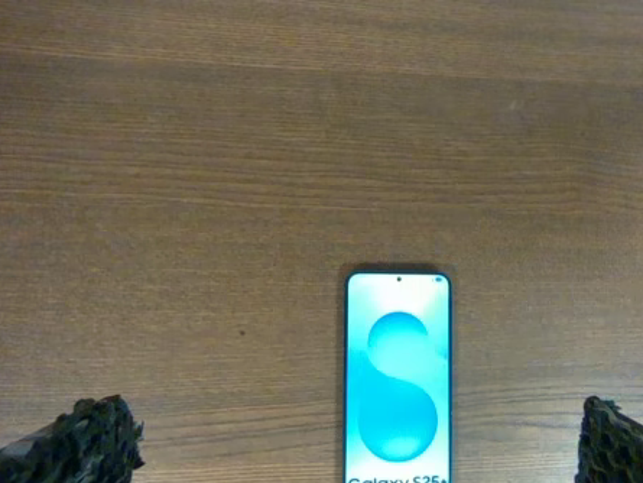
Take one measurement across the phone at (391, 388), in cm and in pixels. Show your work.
True span ≈ 7.4 cm
Edges: (346, 388), (451, 388)
Apparent span = 451 - 346 = 105 px
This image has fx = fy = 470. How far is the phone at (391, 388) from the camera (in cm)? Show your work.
Distance from the camera = focal length * true span / apparent span = 470 * 7.4 / 105 = 33.1 cm
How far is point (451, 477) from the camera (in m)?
0.325
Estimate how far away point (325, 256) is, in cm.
33.7
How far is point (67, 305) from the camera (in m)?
0.312
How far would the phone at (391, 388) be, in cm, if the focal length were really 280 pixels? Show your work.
Distance from the camera = focal length * true span / apparent span = 280 * 7.4 / 105 = 19.7 cm
